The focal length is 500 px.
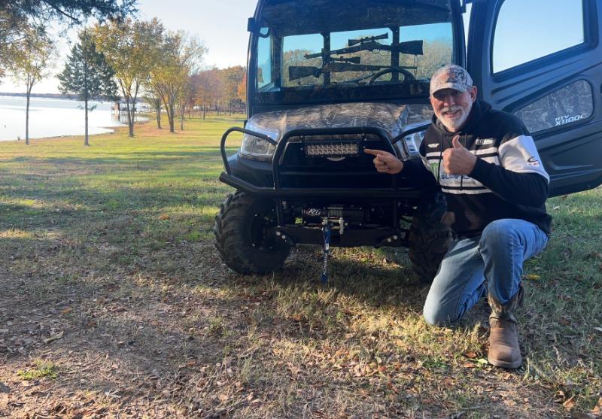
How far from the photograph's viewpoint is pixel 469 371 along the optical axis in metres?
2.65

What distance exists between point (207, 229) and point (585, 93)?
4203mm

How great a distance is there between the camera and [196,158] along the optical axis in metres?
18.4

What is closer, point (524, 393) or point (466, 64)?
point (524, 393)

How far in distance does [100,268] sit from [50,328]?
1.33 metres

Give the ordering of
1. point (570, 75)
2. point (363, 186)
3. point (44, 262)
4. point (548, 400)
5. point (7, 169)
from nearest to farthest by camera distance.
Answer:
point (548, 400) → point (363, 186) → point (570, 75) → point (44, 262) → point (7, 169)

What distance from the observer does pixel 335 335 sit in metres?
3.11

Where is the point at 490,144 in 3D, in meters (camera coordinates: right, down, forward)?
(1.08, -0.37, 2.83)

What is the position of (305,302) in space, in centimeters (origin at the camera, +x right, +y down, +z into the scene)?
(4, 68, 362)

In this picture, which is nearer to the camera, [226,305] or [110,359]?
[110,359]

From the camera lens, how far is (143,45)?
31812 mm

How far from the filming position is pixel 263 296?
149 inches

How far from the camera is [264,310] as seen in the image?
3.52 meters

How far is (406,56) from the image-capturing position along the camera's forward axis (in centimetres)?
410

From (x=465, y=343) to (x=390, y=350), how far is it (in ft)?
1.46

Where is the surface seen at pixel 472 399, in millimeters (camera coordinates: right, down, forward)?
(826, 919, 2395)

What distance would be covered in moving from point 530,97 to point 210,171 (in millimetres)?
10342

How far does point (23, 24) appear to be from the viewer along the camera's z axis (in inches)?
380

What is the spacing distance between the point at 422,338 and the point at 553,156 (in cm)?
206

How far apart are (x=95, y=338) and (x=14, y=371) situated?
50cm

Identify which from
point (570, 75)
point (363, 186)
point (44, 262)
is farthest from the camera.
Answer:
point (44, 262)

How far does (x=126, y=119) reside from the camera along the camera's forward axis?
60.2 m

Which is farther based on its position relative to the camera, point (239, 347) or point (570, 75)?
point (570, 75)
